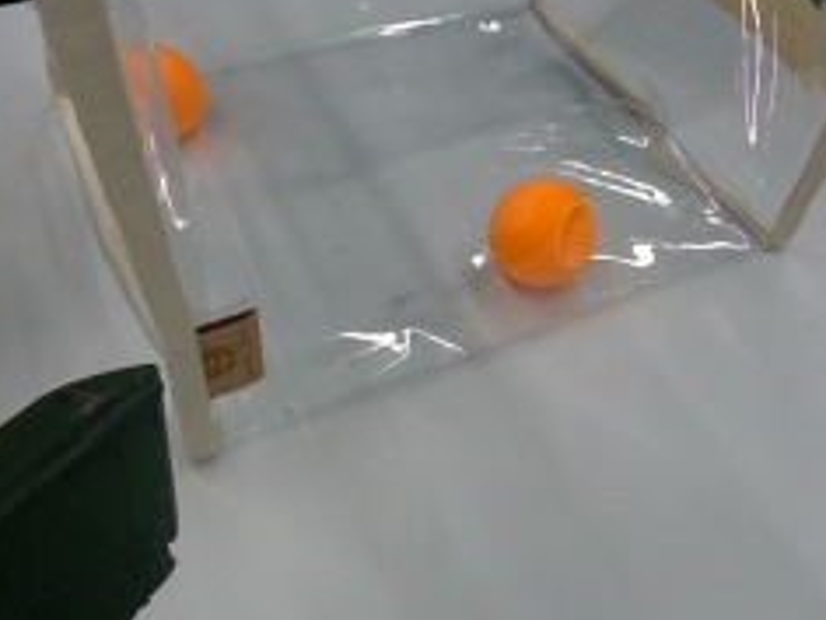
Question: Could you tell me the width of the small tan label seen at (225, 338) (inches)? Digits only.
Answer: 0.6

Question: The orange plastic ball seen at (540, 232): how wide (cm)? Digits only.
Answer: 3.9

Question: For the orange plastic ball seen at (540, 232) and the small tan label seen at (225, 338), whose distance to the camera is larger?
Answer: orange plastic ball

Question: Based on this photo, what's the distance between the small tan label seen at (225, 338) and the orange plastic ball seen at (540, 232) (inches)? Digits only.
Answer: 4.6

